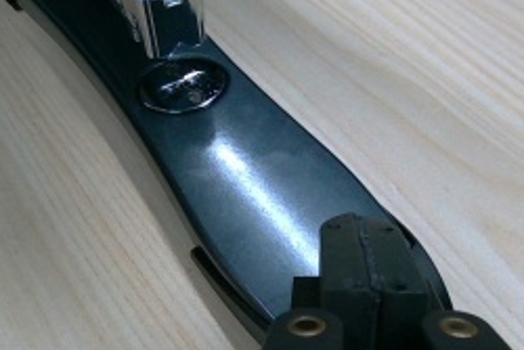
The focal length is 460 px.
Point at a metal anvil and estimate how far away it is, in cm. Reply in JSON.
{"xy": [181, 89], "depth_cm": 14.5}
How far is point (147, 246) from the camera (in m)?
0.129
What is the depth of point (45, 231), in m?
0.128
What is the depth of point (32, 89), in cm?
15.3
